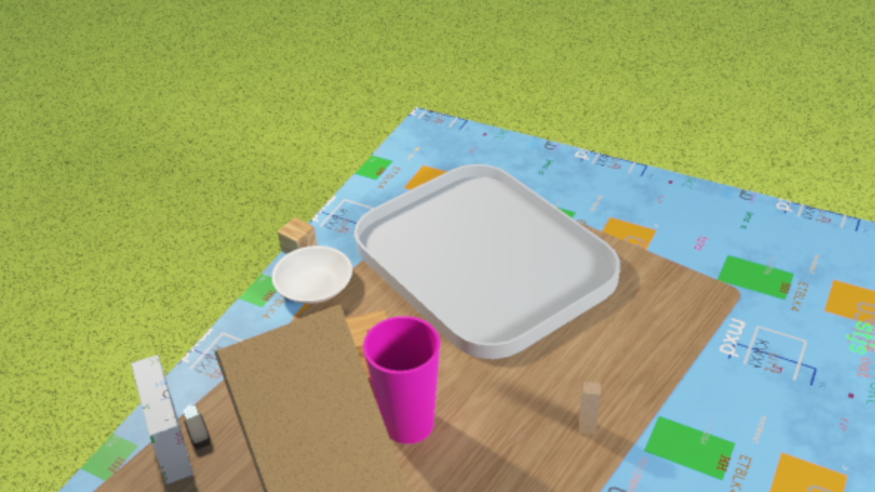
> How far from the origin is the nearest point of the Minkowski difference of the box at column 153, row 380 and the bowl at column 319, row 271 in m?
0.165
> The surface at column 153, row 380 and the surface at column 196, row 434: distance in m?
0.072
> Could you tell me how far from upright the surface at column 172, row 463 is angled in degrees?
0
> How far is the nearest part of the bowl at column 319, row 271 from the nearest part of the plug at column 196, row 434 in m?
0.160
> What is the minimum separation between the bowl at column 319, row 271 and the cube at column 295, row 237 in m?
0.006
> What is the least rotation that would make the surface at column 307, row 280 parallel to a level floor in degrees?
1
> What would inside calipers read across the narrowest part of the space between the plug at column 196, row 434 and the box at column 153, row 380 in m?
0.005
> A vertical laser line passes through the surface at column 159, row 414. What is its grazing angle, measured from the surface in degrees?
90
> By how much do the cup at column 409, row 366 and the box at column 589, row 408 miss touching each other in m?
0.134
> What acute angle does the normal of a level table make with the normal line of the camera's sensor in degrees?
48
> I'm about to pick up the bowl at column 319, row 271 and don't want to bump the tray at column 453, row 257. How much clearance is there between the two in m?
0.024
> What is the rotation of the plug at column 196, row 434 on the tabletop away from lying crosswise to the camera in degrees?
63
